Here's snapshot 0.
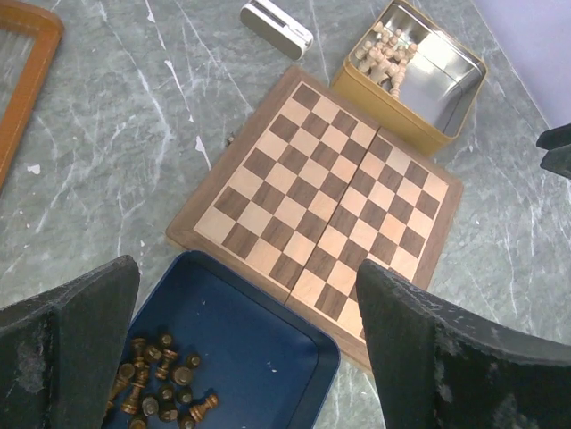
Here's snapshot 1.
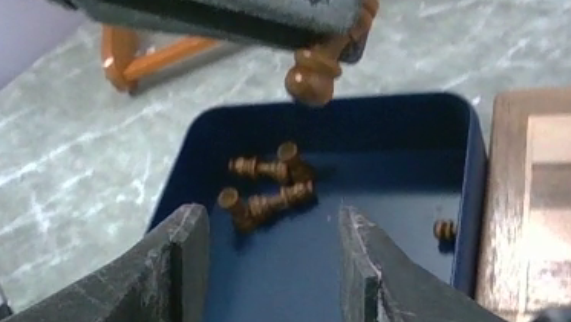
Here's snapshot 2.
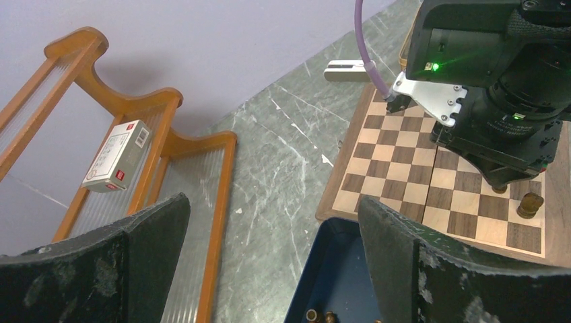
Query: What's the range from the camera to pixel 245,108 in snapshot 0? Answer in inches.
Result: Approximately 19.5 inches.
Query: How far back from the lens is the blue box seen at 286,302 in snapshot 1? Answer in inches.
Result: Roughly 15.5 inches from the viewpoint.
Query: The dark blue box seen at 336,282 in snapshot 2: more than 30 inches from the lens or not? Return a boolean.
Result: false
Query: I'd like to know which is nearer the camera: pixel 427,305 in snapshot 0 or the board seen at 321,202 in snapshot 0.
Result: Pretty sure it's pixel 427,305 in snapshot 0.
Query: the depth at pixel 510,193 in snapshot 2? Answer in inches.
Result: I'd say 13.8 inches.
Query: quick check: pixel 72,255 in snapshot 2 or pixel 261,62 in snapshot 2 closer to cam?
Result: Pixel 72,255 in snapshot 2 is in front.
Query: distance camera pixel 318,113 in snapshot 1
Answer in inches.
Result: Roughly 16.2 inches from the viewpoint.
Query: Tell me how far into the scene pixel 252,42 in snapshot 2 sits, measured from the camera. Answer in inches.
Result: About 24.8 inches from the camera.
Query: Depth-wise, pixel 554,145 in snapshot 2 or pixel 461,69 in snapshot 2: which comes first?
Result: It's pixel 461,69 in snapshot 2.
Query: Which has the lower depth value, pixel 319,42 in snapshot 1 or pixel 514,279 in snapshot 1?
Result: It's pixel 319,42 in snapshot 1.
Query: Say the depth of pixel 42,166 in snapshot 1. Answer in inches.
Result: Roughly 22.1 inches.
